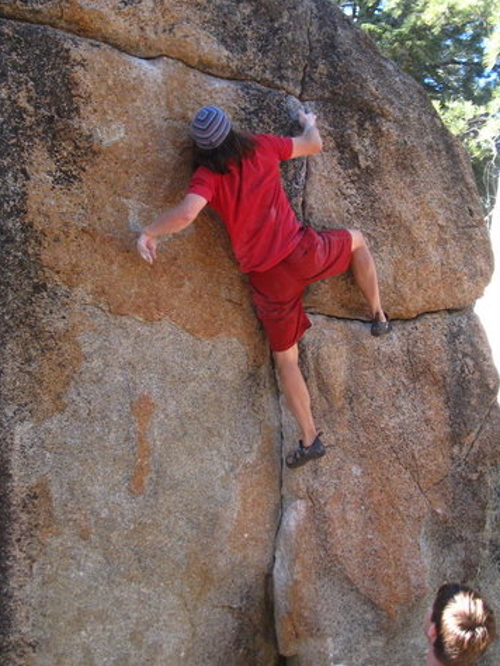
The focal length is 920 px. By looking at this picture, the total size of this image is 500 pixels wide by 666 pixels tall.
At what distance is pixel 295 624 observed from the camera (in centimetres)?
380

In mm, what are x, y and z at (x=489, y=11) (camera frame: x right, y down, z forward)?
(2629, -3523, 9985)

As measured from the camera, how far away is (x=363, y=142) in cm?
416

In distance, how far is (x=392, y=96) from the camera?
4.28 m

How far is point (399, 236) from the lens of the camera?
13.9 ft

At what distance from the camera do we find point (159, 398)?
3565mm

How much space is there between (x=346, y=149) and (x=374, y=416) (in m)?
1.20

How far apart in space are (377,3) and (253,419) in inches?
409

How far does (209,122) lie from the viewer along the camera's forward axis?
338 cm

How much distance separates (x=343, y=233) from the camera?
383 cm

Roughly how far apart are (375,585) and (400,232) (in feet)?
5.17

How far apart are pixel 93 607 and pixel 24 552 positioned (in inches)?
13.3

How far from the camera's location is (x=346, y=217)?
13.4ft

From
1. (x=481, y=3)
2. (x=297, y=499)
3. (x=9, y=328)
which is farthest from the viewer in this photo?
(x=481, y=3)

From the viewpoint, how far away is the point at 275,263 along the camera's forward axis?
3666mm

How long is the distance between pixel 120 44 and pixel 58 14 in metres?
0.26

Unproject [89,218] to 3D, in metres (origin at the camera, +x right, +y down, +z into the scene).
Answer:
(-0.60, -0.43, 3.44)

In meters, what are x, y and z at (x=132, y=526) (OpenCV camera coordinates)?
(-0.44, 0.73, 3.49)

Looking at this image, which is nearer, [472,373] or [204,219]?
[204,219]

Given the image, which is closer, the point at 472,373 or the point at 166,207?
the point at 166,207

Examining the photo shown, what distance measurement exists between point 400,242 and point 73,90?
1.66 metres

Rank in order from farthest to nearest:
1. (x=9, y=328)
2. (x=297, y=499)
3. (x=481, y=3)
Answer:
(x=481, y=3) > (x=297, y=499) > (x=9, y=328)

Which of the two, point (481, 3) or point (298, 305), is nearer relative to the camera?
point (298, 305)
